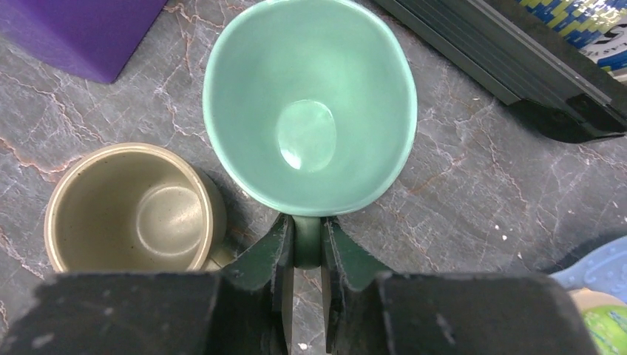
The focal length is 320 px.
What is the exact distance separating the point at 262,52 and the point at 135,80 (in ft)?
0.325

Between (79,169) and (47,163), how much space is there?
0.245ft

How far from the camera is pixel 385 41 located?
5.00 inches

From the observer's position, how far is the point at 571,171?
0.194 metres

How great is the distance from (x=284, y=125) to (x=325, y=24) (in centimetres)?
5.0

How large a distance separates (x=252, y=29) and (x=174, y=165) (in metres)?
0.063

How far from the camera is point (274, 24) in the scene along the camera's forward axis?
0.128 meters

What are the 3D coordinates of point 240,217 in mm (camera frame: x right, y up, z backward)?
(-40, -22, -182)

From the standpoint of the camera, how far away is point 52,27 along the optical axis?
141 mm

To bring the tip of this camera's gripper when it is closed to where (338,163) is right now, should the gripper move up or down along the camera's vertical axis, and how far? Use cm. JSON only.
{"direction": "up", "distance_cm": 2.4}

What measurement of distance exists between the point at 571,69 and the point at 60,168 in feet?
0.880

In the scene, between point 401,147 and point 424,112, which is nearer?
point 401,147

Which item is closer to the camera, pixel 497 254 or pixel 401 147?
pixel 401 147

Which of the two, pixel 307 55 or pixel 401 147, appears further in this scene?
pixel 307 55

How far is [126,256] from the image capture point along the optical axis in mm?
156

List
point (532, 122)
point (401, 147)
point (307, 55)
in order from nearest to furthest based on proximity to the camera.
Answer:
point (401, 147) < point (307, 55) < point (532, 122)

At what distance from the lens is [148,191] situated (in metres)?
0.171

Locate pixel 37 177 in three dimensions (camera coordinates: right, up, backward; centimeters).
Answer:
(-15.5, 0.0, -17.9)

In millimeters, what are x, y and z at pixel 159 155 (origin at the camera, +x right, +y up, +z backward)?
(-63, 9, -131)

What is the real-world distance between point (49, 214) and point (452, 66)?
22.1 cm

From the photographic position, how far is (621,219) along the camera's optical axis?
7.56 inches

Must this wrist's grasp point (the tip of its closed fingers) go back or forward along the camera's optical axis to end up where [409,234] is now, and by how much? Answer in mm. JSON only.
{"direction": "forward", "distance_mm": 36}

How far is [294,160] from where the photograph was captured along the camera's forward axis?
0.519ft

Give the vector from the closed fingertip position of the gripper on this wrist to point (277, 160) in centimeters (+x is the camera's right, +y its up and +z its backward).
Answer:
(-1.5, 2.6, -0.2)

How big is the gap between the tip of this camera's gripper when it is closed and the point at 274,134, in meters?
0.042

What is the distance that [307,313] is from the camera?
0.178m

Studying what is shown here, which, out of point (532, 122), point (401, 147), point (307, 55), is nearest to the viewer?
point (401, 147)
